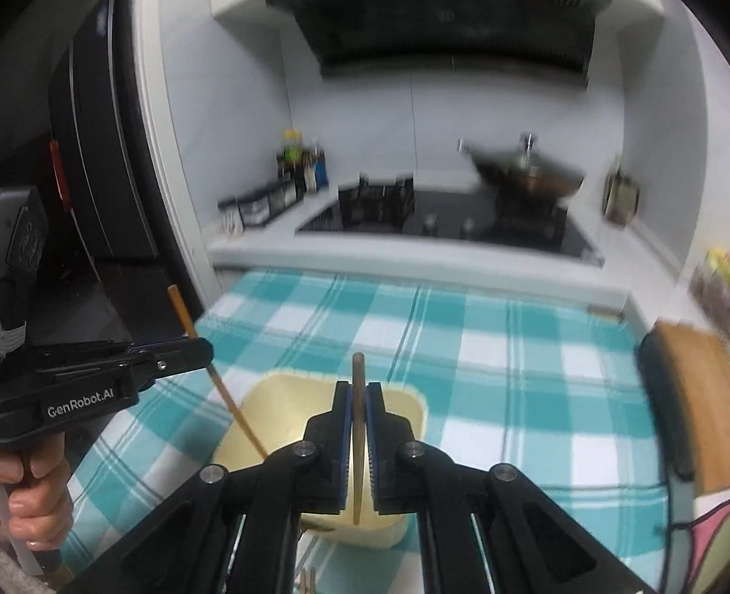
1. What's the z-distance of point 465,173 from the camera?
It's 94 centimeters away.
2. am i right that point 479,373 is further from camera than point 442,183
Return a boolean.
false
3. which one closer to camera, point 402,75 or point 404,496?
That would be point 404,496.
4. How far is point 442,183 away from point 479,373?
Around 79 centimeters, point to point.
5. Find the depth of point 191,169.
I'd say 63 centimeters.
6. depth from camera for point 161,253
Its depth is about 70 centimeters.
7. Point 404,496 to point 161,253, how far?
That's roughly 88 centimeters.
